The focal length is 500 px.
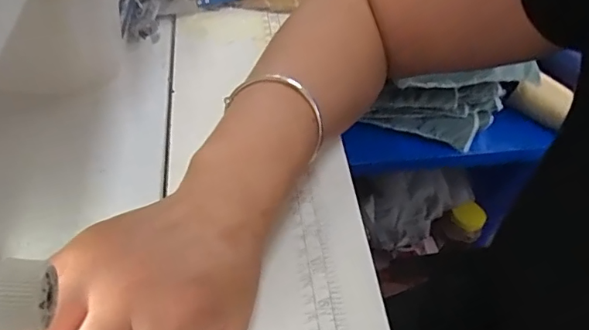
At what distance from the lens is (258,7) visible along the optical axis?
18.13 inches

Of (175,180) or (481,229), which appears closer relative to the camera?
(175,180)

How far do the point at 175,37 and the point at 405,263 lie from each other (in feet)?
1.01

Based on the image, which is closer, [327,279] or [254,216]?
[254,216]

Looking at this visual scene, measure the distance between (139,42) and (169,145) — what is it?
0.12 m

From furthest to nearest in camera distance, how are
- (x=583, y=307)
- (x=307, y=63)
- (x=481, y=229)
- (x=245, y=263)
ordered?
(x=481, y=229), (x=583, y=307), (x=307, y=63), (x=245, y=263)

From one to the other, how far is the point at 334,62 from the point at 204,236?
0.15 m

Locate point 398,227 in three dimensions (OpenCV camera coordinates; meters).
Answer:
(0.200, 0.123, 0.985)

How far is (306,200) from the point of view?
32.1 centimetres

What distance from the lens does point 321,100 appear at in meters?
0.32

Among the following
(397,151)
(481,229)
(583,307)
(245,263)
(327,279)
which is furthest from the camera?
(481,229)

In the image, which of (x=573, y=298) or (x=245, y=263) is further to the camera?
(x=573, y=298)

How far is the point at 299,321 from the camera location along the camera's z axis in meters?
0.26

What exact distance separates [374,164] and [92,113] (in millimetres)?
412

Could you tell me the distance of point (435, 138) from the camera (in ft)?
2.29

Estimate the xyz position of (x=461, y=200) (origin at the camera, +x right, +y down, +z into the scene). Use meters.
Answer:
(0.340, 0.075, 1.057)

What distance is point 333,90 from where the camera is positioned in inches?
12.64

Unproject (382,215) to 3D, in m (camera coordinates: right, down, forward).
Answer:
(0.165, 0.097, 0.964)

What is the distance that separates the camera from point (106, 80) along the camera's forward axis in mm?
360

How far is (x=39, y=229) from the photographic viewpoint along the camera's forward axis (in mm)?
275

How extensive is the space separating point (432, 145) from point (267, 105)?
0.45 m

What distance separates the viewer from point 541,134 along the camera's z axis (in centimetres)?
73.9

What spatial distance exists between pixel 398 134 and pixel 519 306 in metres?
0.32
